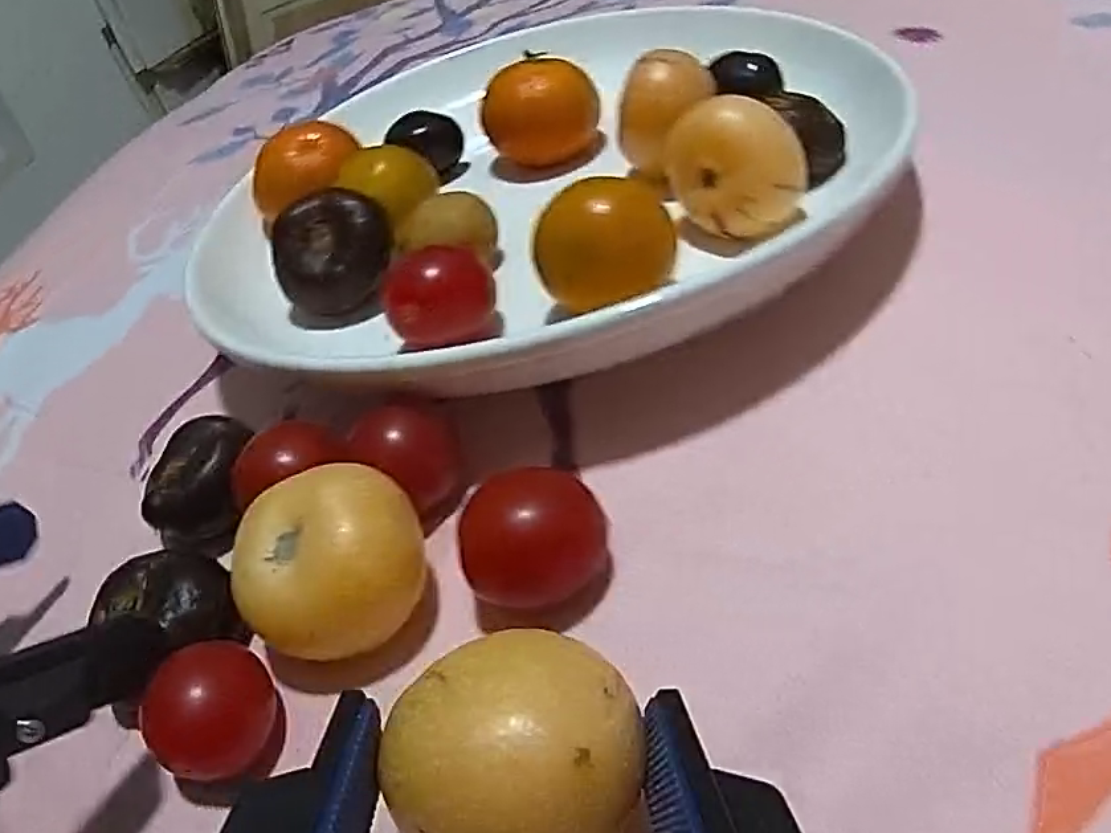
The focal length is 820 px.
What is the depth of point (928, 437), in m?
0.167
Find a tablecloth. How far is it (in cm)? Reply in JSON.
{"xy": [971, 427], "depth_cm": 16.5}
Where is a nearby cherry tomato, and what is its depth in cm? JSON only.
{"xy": [207, 707], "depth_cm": 14.9}
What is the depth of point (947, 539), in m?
0.149
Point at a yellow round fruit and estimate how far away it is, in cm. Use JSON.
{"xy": [511, 760], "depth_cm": 10.2}
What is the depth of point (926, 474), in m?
0.161
